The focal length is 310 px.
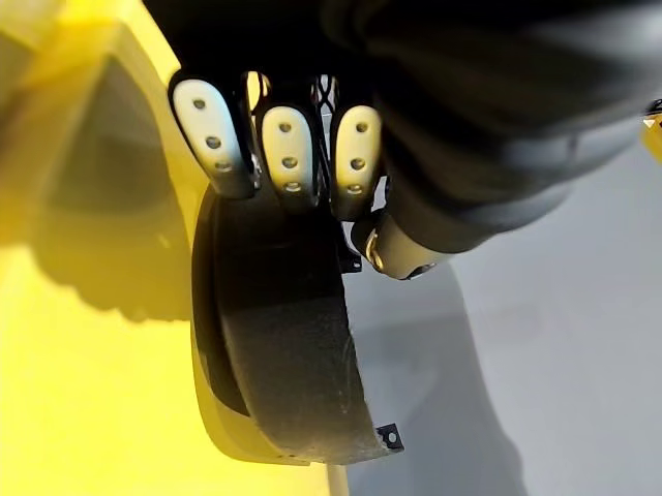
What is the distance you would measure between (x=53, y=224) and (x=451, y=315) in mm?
648

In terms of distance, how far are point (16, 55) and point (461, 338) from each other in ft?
2.182

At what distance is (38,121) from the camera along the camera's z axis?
3.59 inches

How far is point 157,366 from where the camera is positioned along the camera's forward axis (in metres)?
0.102

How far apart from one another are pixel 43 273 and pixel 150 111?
0.272 feet

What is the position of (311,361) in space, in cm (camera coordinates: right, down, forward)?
(-0.9, 3.3, 9.8)

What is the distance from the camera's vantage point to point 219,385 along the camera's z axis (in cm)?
13.2

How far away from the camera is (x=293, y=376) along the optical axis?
98mm

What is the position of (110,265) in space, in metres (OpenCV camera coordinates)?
(-0.068, 0.003, 0.093)

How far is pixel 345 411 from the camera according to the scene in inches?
4.34

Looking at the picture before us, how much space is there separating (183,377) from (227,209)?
0.206 feet

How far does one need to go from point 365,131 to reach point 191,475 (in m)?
0.127

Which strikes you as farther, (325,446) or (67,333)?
(325,446)

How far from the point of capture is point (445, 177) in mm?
61

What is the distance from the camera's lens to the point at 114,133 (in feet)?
0.347

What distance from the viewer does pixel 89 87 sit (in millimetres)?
101

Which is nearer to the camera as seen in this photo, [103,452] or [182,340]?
[103,452]

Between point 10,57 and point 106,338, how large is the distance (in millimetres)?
95

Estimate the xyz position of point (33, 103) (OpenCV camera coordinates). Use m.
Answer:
(-0.094, -0.047, 0.094)

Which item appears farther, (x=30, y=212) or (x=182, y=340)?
(x=182, y=340)

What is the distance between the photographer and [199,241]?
0.138 m
